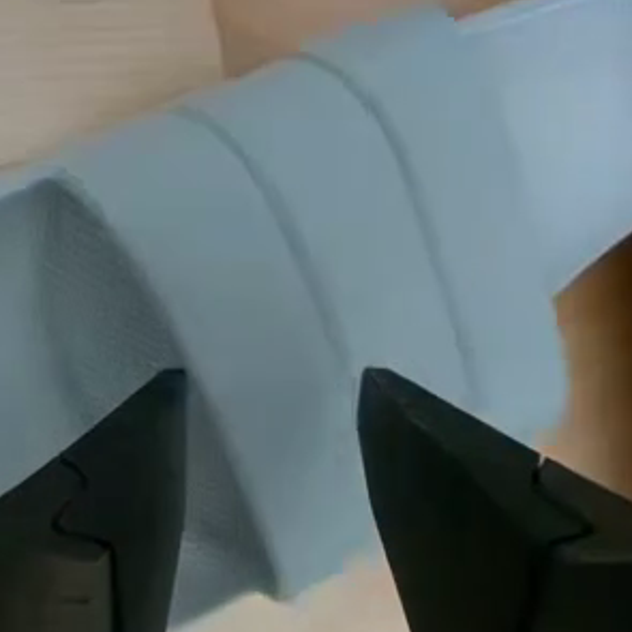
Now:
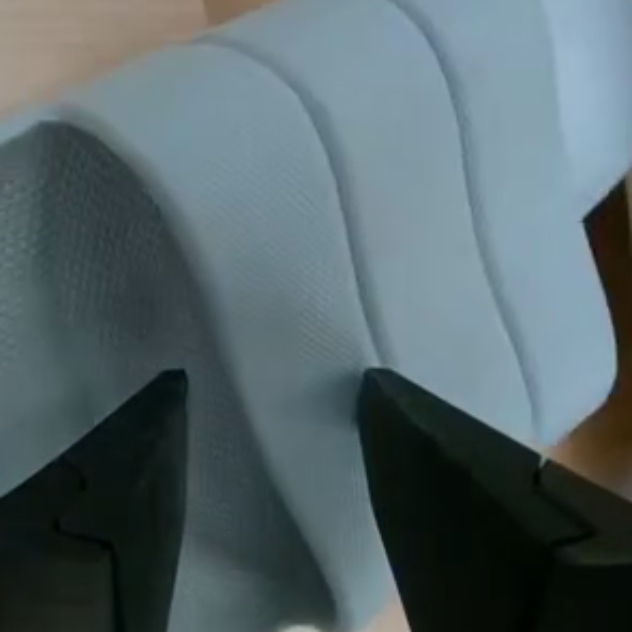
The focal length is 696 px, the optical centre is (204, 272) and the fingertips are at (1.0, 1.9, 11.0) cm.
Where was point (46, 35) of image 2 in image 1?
[69, 94]
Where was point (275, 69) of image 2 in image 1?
[236, 144]
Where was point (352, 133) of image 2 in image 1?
[302, 201]
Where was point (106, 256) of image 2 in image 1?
[97, 289]
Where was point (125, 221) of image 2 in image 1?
[111, 261]
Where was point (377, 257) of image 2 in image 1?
[336, 294]
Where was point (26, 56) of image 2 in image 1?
[51, 113]
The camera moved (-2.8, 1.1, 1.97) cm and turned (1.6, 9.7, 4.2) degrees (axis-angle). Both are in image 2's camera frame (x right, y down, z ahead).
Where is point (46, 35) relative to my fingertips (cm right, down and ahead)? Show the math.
Same point in image 1: (69, 94)
Lens distortion: small
Without the rotation = (69, 94) rotated by (-1.6, -9.7, -4.2) degrees = (-70, 121)
Disparity in x = -70 - 46 = -116 px
Pixels from centre = -70 - 204 = -274 px
Depth = (focal length * move right - pixels from centre * move ahead) / disparity = (696 * (-2.8) - (-274) * 1.97) / (-116) = (-1948.8 - (-539.78)) / (-116) = -1409.02 / (-116) = 12.1 cm
Right of the camera = (x - centre x) * depth / focal length = (46 - 204) * 12.1 / 696 = -2.7 cm
Down from the camera = (y - centre y) * depth / focal length = (35 - 272) * 12.1 / 696 = -4.1 cm
Offset = (right, down, depth) - fingertips = (-2.7, -4.1, 12.1) - (1.0, 1.9, 11.0) = (-3.7, -6.0, 1.1) cm
Between the fingers? no
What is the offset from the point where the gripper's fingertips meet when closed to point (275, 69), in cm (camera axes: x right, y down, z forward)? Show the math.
Same point in image 1: (236, 144)
Lens distortion: small
Without the rotation = (236, 144) rotated by (-1.6, -9.7, -4.2) degrees = (109, 165)
Disparity in x = 109 - 275 = -166 px
Pixels from centre = 109 - 204 = -95 px
Depth = (focal length * move right - pixels from centre * move ahead) / disparity = (696 * (-2.8) - (-95) * 1.97) / (-166) = (-1948.8 - (-187.15)) / (-166) = -1761.65 / (-166) = 10.6 cm
Right of the camera = (x - centre x) * depth / focal length = (275 - 204) * 10.6 / 696 = 1.1 cm
Down from the camera = (y - centre y) * depth / focal length = (69 - 272) * 10.6 / 696 = -3.1 cm
Offset = (right, down, depth) - fingertips = (1.1, -3.1, 10.6) - (1.0, 1.9, 11.0) = (0.1, -5.0, -0.4) cm
Between the fingers? no
